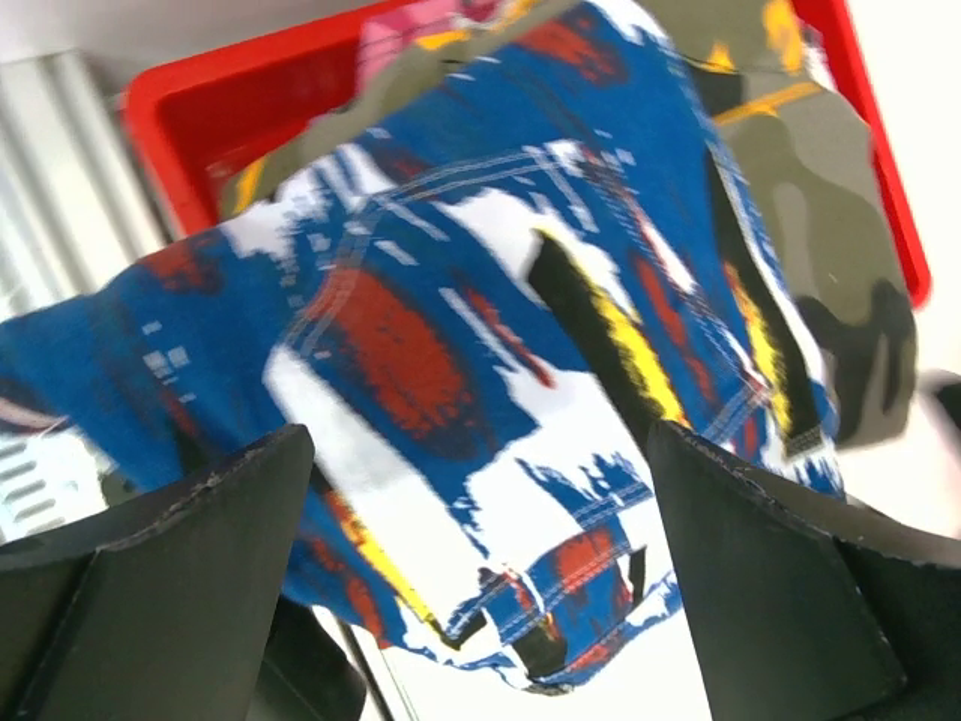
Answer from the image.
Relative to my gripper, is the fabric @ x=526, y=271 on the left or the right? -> Hmm, right.
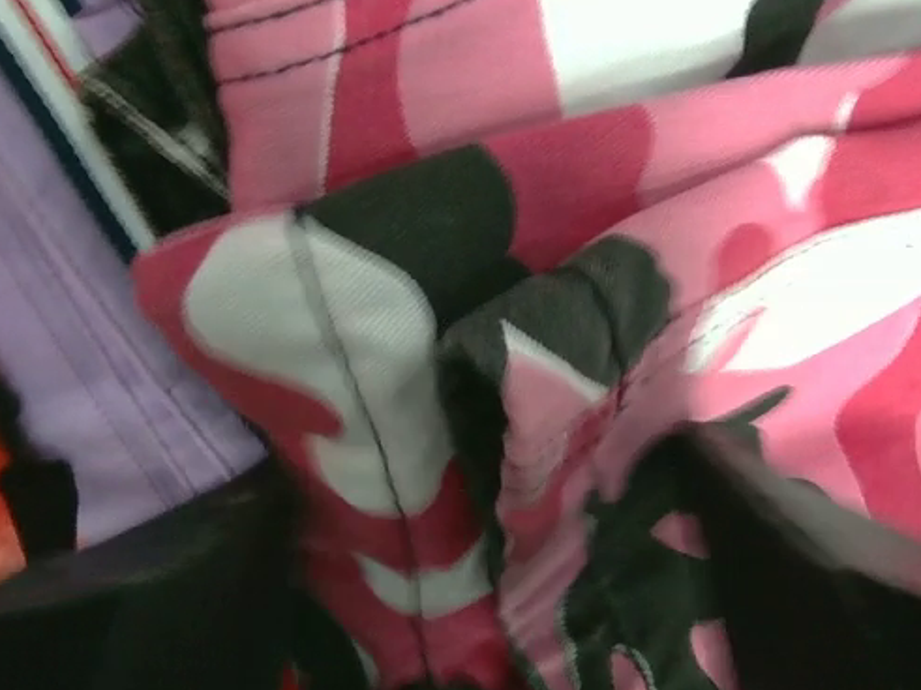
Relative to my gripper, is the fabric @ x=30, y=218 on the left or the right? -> Hmm, left.
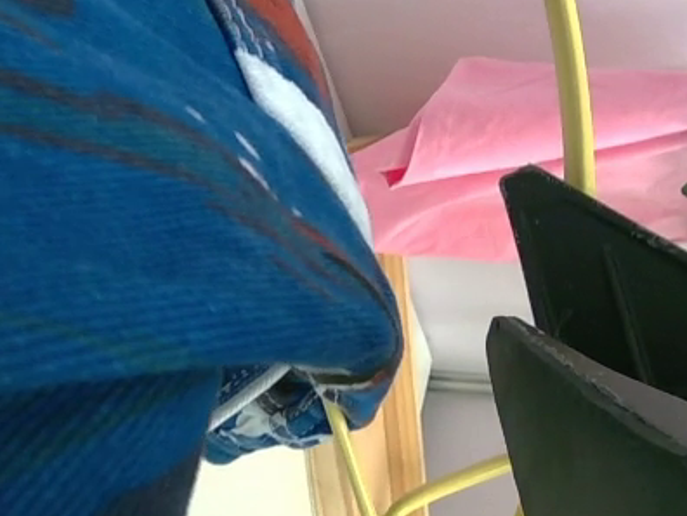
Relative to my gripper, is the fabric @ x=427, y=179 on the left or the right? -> Hmm, right.
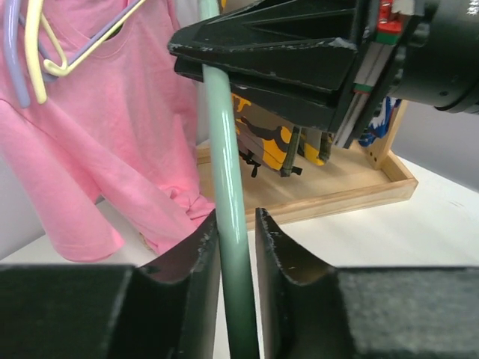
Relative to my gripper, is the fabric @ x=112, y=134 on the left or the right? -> Hmm, left.
